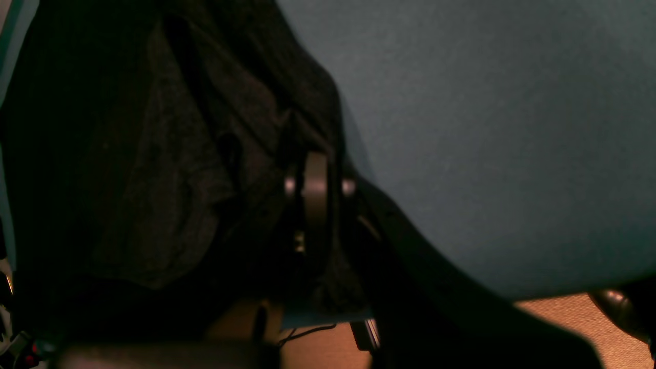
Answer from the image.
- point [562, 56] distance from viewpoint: 3.5 in.
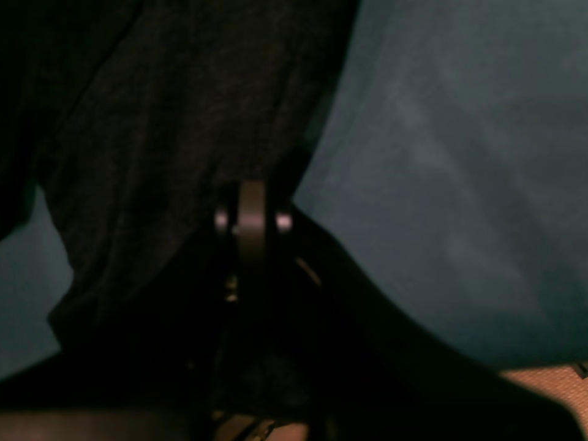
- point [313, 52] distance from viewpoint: 5.3 in.
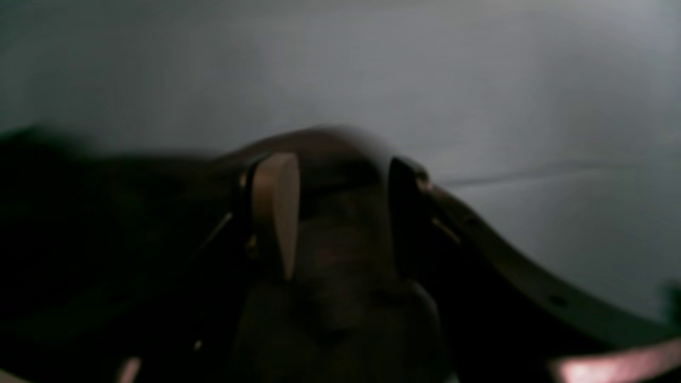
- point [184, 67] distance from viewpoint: 9.1 in.
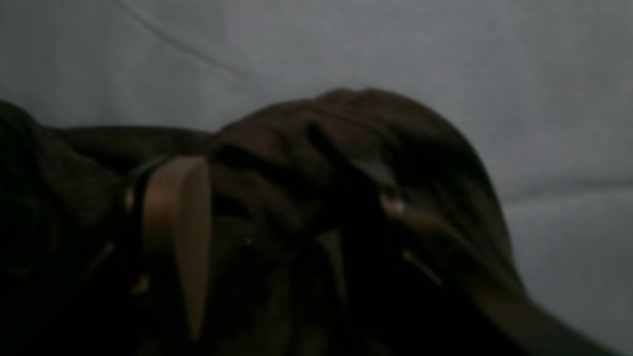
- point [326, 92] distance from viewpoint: 9.2 in.
